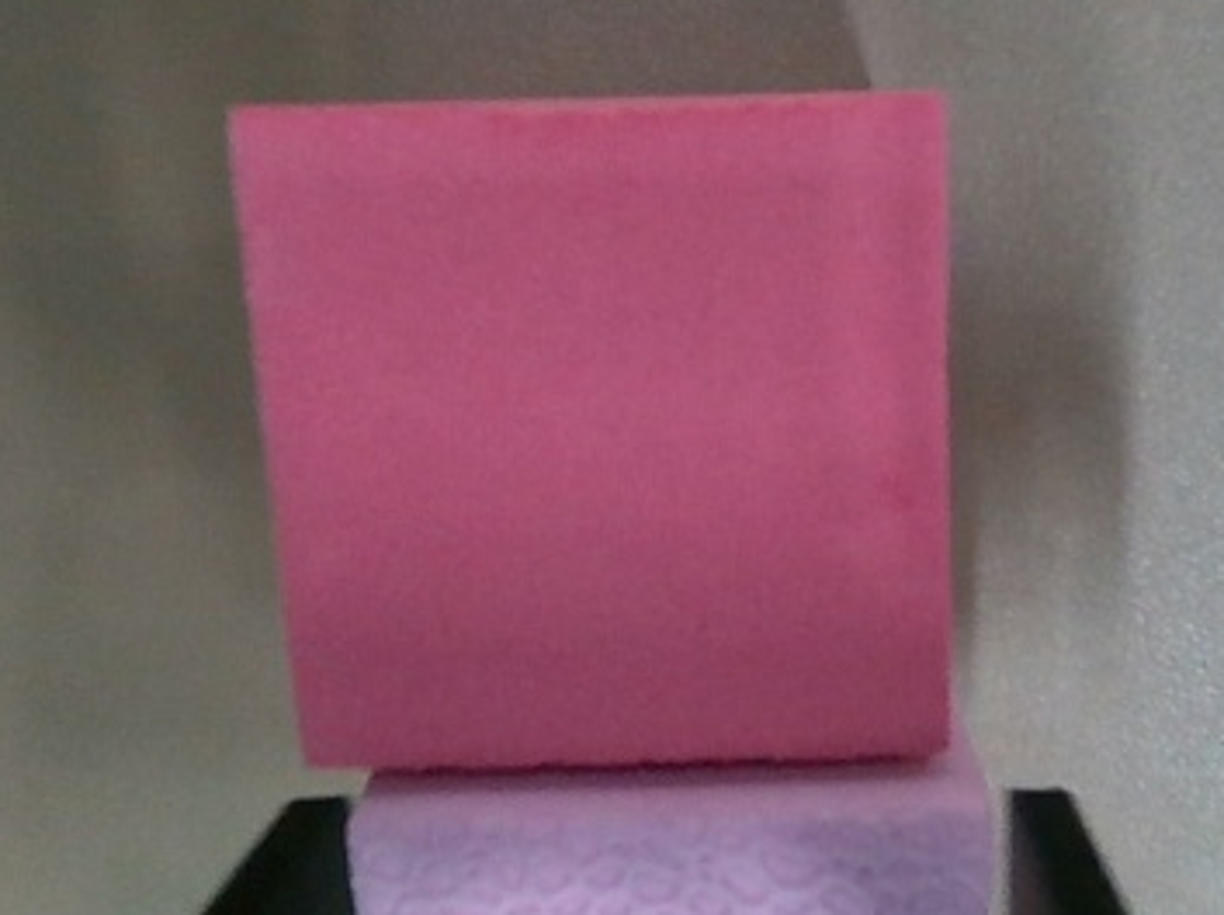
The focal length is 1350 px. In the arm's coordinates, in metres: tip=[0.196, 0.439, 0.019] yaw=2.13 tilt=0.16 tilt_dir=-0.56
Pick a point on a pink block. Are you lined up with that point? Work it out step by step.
Pink block: pixel (605, 355)
Spot straight below the gripper: (682, 829)
Offset right in the image ~ 0.002 m
Offset up in the image ~ 0.067 m
Image right, in the arm's axes = (cos(yaw), sin(yaw)) = (cos(2.13), sin(2.13)) = (-0.531, 0.848)
Image up, in the arm's axes = (-sin(yaw), cos(yaw)) = (-0.848, -0.531)
Move = offset right * image right + offset up * image up = 0.002 * (-0.531, 0.848) + 0.067 * (-0.848, -0.531) = (-0.058, -0.034) m
Goal = tip + move = (0.196, 0.439) + (-0.058, -0.034) = (0.138, 0.405) m
Length of the move = sqrt((-0.058)**2 + (-0.034)**2) = 0.067 m
Lined up (within 0.02 m)? 0.067 >= 0.02, so no
